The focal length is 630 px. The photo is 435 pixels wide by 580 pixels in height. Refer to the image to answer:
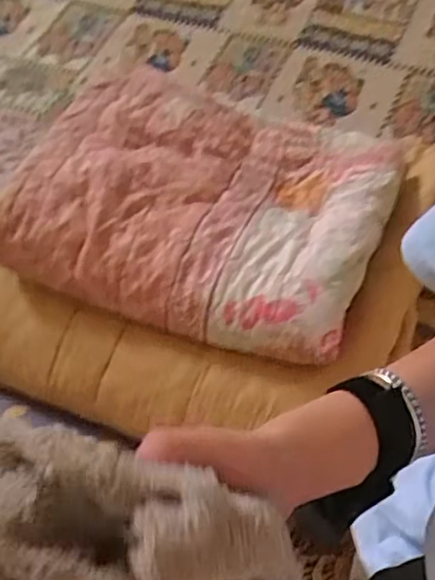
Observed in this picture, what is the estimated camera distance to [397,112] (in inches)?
56.91

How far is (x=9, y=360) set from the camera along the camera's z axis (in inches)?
38.03

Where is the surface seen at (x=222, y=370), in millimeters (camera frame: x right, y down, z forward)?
(7, 111, 848)

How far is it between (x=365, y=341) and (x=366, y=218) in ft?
0.566

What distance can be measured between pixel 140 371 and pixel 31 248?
21.9 cm

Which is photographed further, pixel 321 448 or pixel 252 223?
pixel 252 223

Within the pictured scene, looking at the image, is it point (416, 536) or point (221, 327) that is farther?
point (221, 327)

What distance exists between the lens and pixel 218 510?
21.8 cm

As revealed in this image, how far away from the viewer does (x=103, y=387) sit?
868mm

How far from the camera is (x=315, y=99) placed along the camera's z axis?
149.9 centimetres

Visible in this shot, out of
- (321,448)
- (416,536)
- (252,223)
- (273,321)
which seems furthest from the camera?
(252,223)

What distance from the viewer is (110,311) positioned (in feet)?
2.959

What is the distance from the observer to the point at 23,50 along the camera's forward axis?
174.2 centimetres

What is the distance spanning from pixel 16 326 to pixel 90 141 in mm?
292

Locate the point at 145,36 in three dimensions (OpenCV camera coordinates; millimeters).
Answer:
(-178, -619, 1705)

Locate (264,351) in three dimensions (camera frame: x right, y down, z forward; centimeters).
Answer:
(6.2, 8.3, 83.1)

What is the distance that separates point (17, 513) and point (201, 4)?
1.757 m

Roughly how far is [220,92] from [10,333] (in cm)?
86.6

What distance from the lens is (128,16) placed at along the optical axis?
1.751 metres

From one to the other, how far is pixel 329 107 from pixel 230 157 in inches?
22.48

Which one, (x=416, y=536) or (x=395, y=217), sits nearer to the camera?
(x=416, y=536)

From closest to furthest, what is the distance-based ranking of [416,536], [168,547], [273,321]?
[168,547] → [416,536] → [273,321]

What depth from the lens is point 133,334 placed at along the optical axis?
860 mm
